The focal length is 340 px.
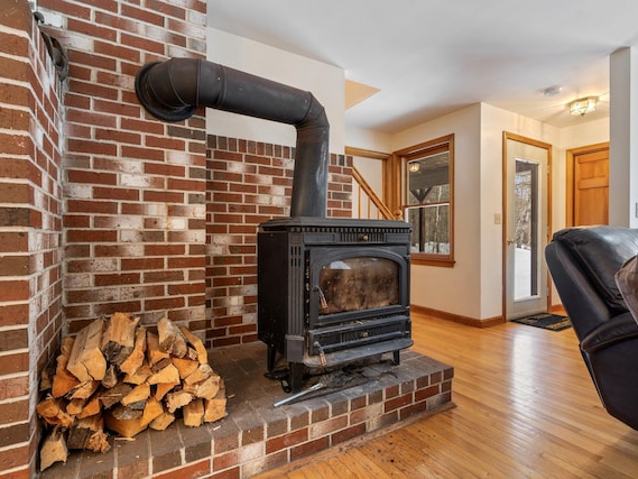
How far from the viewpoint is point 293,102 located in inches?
73.3

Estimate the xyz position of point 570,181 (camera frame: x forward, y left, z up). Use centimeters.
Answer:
(421, -300, 70)

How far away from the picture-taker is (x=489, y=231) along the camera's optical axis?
3.57 meters

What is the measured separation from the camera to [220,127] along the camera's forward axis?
2149 mm

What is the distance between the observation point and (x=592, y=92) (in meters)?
3.19

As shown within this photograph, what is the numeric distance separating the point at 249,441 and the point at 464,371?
161cm

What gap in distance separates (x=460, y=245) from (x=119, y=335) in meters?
3.35

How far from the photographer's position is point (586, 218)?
4.12 metres

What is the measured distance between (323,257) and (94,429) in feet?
3.44

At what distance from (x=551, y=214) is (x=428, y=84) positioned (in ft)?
7.59

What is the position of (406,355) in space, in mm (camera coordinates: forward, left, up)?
(2094, -525, -696)

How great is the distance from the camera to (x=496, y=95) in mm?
3301

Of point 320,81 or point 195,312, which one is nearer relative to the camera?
point 195,312

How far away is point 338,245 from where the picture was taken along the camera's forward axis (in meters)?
1.62

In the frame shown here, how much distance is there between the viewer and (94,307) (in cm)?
149

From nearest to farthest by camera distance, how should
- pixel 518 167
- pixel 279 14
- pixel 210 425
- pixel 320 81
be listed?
1. pixel 210 425
2. pixel 279 14
3. pixel 320 81
4. pixel 518 167

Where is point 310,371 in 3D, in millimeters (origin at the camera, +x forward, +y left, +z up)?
(1727, 47, -663)

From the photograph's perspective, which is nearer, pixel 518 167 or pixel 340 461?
pixel 340 461

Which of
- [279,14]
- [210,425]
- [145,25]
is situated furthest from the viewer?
[279,14]

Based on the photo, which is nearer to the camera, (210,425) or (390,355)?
(210,425)

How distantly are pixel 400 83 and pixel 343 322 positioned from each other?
229cm

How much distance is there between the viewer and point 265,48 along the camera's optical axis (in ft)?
7.64

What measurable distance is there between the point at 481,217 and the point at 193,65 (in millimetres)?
3011
